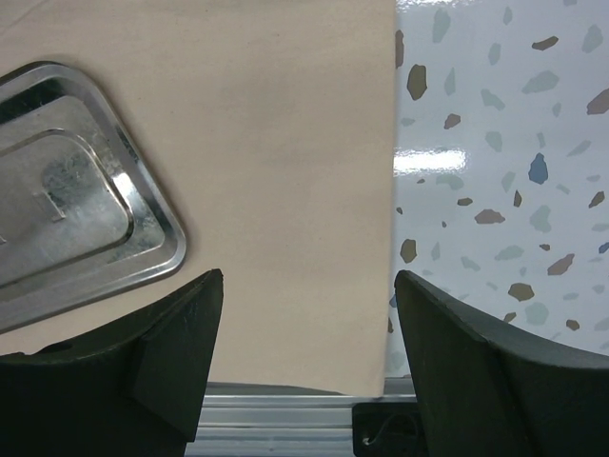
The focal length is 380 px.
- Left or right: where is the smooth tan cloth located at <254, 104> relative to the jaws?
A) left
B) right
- A) left
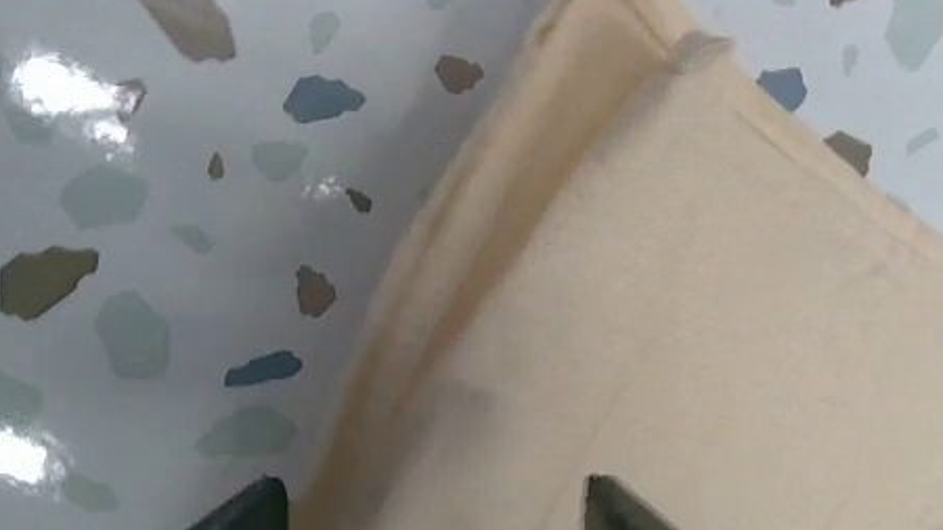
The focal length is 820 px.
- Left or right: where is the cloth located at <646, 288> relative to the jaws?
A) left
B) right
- B) right
